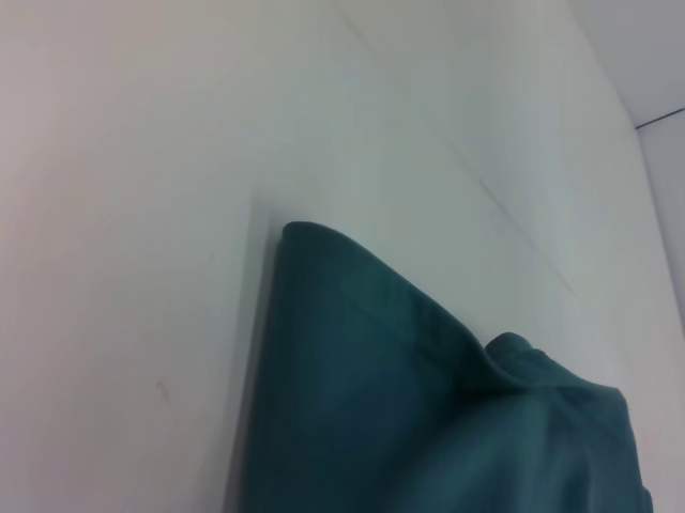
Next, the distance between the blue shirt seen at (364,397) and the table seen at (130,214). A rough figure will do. 112 millimeters
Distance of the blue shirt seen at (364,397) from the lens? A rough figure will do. 246 millimeters
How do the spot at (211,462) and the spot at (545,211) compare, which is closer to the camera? The spot at (211,462)
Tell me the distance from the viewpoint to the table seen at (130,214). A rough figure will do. 186 millimeters
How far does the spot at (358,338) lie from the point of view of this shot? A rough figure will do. 252 millimeters
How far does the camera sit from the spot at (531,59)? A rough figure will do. 657 millimeters
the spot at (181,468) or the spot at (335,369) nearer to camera The spot at (181,468)
